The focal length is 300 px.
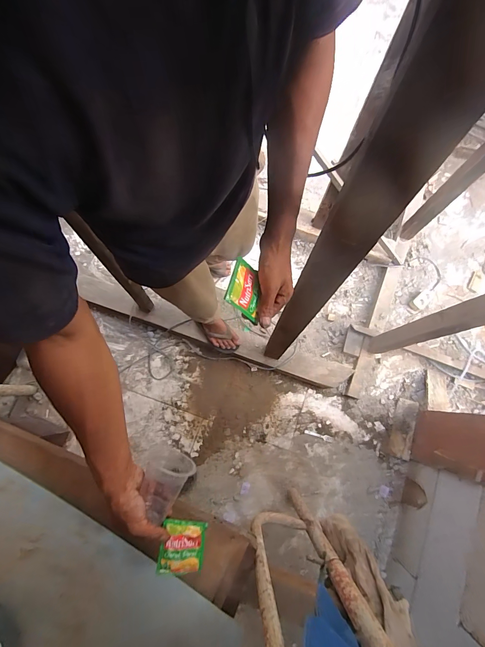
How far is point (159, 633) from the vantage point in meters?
0.535

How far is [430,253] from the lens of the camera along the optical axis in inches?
59.72

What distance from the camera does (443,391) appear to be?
4.348ft

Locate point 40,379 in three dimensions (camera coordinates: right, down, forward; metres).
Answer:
(-0.256, 0.071, 0.382)

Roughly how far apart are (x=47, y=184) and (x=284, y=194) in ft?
0.946

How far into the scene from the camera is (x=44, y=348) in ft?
1.159

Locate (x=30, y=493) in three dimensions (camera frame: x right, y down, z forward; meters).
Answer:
(-0.427, 0.341, 0.605)

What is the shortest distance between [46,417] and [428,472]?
5.124ft

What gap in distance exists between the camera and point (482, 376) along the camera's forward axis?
1368 millimetres

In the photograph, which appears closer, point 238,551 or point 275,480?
point 238,551

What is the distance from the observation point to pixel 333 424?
133.5cm

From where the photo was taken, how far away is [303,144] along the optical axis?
15.44 inches

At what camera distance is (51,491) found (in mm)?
615

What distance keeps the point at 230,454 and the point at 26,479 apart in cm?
83.0

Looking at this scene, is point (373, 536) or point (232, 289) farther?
point (373, 536)

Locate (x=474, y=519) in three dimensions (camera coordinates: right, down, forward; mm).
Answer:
(692, 586, 900)

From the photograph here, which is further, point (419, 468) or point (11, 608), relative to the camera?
point (419, 468)

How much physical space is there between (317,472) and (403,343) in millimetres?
648

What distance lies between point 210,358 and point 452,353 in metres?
1.140

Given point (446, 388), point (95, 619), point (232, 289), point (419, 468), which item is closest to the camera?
point (232, 289)

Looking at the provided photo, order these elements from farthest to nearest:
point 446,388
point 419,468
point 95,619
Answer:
point 446,388 → point 419,468 → point 95,619

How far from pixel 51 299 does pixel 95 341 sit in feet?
0.375

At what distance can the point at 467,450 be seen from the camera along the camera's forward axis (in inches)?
39.42
